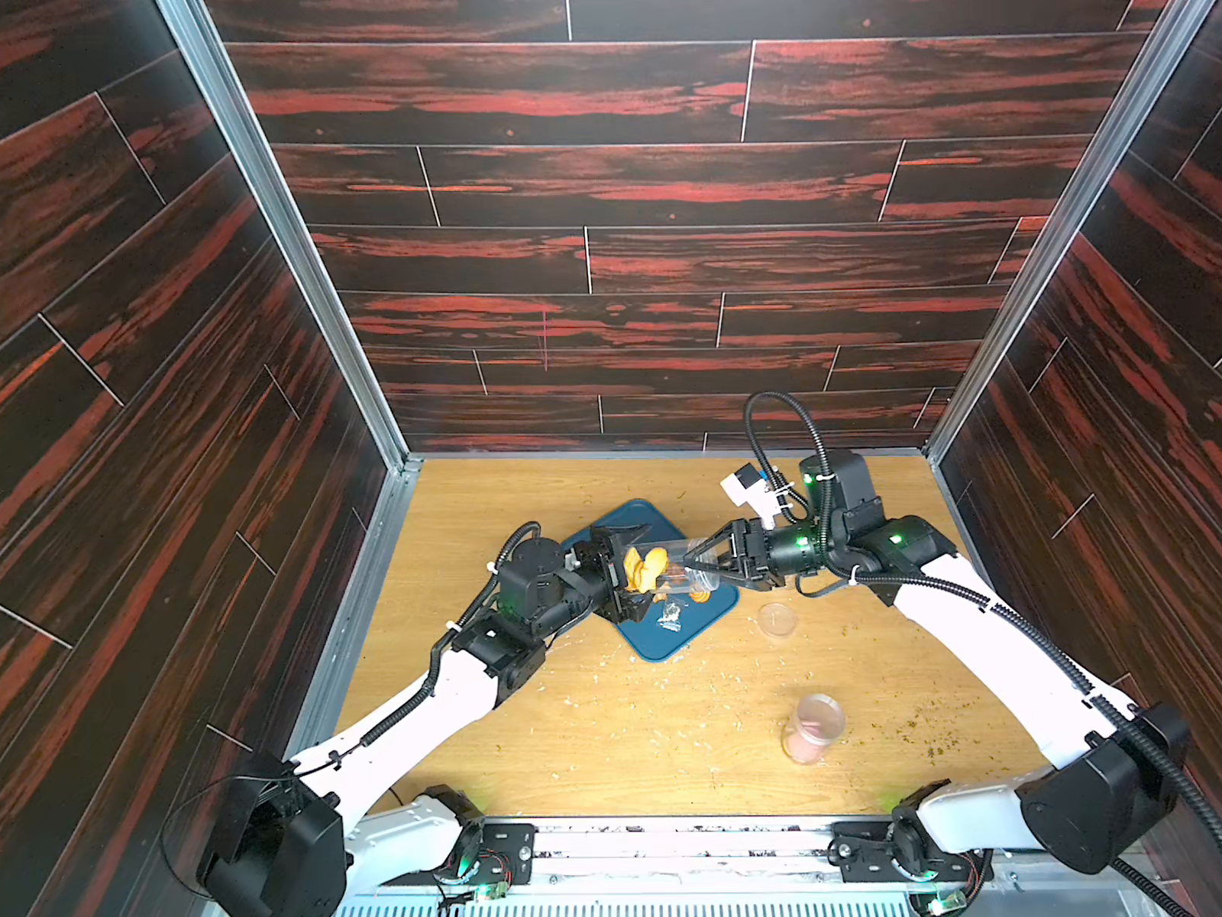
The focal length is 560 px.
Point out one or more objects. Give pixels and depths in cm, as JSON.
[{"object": "clear jar lid", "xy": [777, 619], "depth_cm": 97.3}, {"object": "clear jar with pink cookies", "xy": [819, 720], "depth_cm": 82.5}]
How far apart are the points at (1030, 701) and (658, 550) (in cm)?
41.2
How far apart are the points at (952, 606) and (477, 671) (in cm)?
44.4
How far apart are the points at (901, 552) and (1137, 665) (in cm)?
50.3
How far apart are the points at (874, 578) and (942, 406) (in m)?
0.801
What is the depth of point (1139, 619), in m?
0.747
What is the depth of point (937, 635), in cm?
52.0
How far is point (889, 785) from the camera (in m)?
0.810
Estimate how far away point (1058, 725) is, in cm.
42.6
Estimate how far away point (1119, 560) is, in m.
0.775
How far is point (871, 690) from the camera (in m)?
0.898
